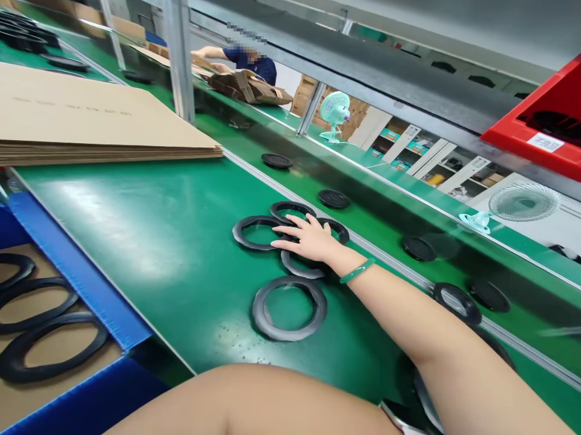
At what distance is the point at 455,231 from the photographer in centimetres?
88.7

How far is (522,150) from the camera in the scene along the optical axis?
20.8 centimetres

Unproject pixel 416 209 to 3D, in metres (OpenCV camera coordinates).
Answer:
(0.653, -0.057, 0.872)

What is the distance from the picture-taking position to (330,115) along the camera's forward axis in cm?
113.5

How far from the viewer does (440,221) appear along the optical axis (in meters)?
0.87

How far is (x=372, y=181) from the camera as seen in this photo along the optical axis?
0.86 meters

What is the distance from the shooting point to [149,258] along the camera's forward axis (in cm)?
85.3

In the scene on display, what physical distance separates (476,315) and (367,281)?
351 millimetres

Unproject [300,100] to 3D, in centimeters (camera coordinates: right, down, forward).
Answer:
(8.7, -124.7, 152.9)

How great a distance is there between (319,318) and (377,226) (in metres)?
0.40

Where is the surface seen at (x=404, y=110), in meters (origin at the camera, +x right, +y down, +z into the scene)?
(0.200, -0.249, 0.298)

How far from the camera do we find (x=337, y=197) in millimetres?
619

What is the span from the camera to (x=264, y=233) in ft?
1.47

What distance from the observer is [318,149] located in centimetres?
102.8

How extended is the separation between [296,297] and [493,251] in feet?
3.25

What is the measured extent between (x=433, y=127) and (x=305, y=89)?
1626 mm
